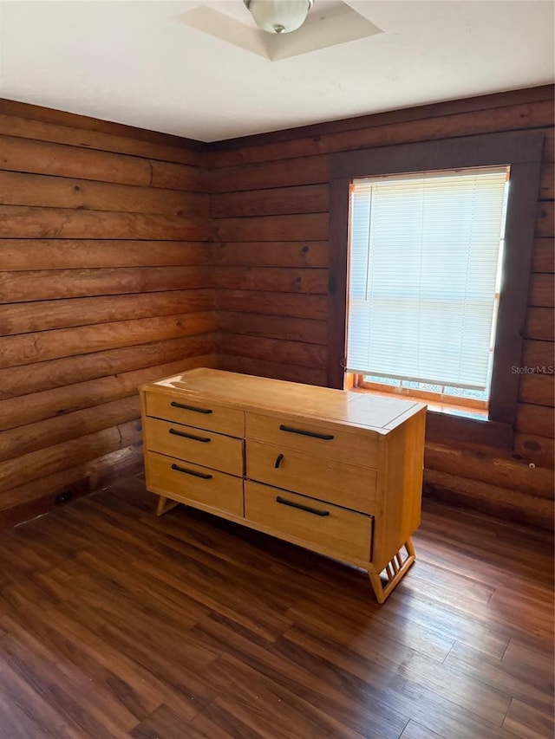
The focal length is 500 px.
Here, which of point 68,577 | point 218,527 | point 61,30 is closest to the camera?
point 61,30

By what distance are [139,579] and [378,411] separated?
127 cm

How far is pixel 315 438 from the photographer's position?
6.75 feet

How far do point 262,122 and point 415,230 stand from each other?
1.06 m

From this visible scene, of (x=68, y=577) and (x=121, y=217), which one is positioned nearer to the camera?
(x=68, y=577)

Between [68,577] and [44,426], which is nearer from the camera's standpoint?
[68,577]

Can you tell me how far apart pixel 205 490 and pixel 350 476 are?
31.8 inches

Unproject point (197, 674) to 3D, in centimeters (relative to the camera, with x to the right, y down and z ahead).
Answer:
(-27, 104, 172)

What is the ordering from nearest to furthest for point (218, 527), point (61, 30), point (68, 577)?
point (61, 30), point (68, 577), point (218, 527)

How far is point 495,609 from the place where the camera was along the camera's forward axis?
2.01 metres

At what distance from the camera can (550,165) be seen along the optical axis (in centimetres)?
227

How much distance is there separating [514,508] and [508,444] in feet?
1.16

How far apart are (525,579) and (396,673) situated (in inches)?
32.8

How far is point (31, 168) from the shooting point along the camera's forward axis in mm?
2494

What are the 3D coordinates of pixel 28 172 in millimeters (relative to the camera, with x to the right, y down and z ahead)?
(-1229, -971, 2484)

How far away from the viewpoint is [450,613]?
200 cm

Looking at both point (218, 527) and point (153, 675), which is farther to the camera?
point (218, 527)

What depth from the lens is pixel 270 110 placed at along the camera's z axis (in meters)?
2.58

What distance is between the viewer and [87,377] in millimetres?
2875

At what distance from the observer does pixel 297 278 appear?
124 inches

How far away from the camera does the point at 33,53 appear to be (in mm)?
1793

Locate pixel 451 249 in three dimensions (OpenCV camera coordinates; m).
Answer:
(0.90, -0.62, 2.59)

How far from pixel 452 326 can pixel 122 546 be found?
201cm
